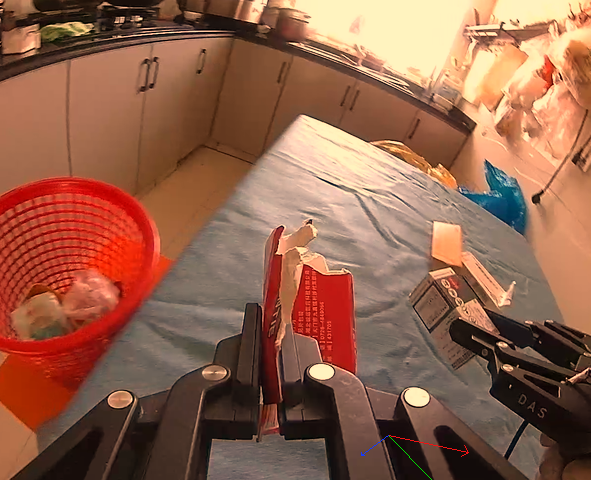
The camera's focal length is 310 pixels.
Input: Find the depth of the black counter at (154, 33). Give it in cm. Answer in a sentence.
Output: It's about 77.1 centimeters away.
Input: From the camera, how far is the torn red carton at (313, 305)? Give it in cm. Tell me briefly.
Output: About 13.7 centimeters.
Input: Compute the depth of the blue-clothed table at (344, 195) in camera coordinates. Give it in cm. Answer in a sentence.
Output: The depth is 43.4 centimeters.
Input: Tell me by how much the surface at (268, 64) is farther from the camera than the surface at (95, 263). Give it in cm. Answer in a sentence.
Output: Depth difference is 114.8 centimeters.
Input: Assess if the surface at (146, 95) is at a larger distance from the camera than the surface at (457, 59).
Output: No
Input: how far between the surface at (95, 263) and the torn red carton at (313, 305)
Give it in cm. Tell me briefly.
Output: Best guess: 30.2 centimeters.
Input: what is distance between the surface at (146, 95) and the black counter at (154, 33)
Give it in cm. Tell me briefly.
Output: About 24.4 centimeters apart.
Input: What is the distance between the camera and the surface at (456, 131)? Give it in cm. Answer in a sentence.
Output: I'd say 146.1 centimeters.
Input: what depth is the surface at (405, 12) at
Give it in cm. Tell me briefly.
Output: Roughly 155.5 centimeters from the viewpoint.
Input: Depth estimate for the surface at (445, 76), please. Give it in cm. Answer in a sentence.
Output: I'd estimate 160.9 centimeters.
